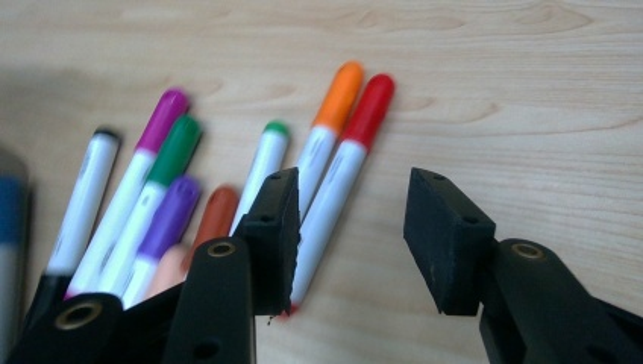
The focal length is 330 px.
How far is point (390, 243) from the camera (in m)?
0.162
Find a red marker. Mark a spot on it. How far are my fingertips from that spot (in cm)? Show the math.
Where the fingertips would meet: pixel (347, 200), depth ≈ 11.2 cm
Red marker: pixel (345, 175), depth ≈ 16.4 cm
Forward = object depth - fingertip depth = 16.4 - 11.2 = 5.2 cm
Right of the fingertips ≈ 0.3 cm
Down from the fingertips ≈ -1.0 cm
Straight-line distance = sqrt(forward^2 + right^2 + down^2) = sqrt(5.2^2 + 0.3^2 + (-1.0)^2) = 5.3 cm
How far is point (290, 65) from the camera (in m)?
0.213
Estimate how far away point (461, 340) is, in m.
0.142
